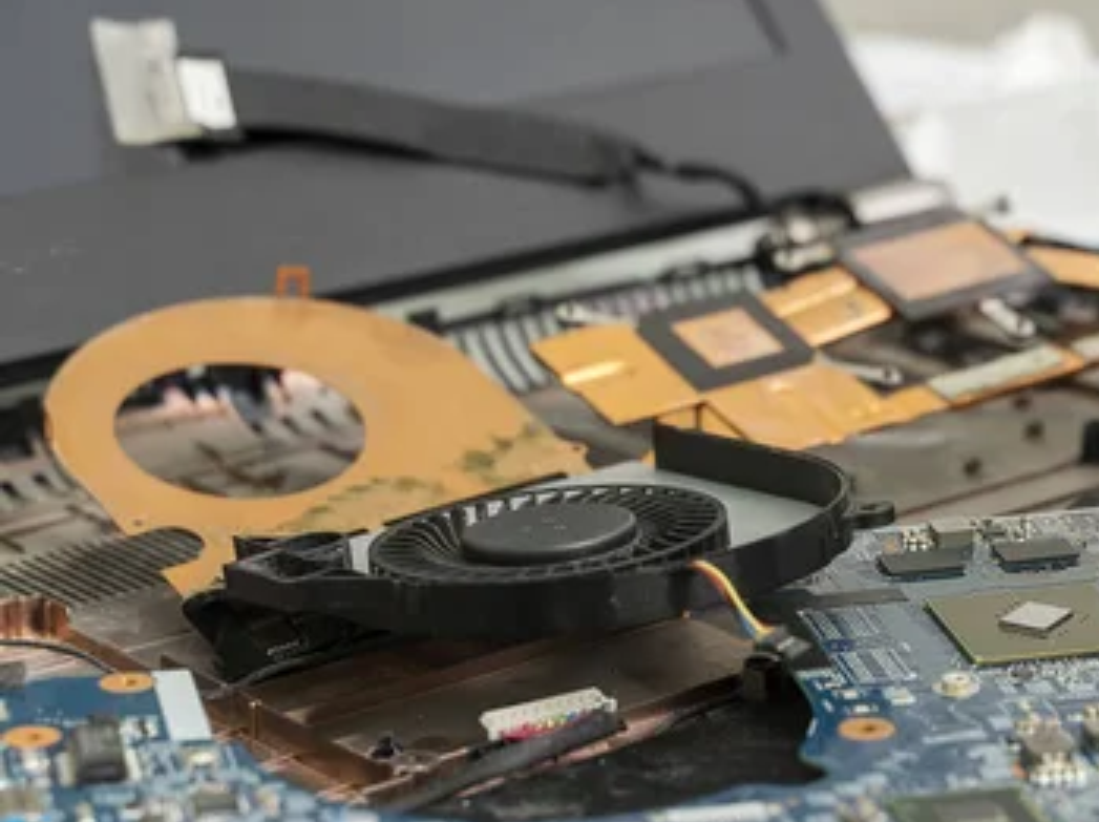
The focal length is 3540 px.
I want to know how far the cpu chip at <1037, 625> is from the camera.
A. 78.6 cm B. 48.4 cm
B
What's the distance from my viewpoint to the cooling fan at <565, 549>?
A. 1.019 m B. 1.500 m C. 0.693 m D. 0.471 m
D
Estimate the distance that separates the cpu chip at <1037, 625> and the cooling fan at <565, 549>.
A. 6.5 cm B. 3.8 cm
A
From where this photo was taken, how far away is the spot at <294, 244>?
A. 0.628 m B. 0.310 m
A
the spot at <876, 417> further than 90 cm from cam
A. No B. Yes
A
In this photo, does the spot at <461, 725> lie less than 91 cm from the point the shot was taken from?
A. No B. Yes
B
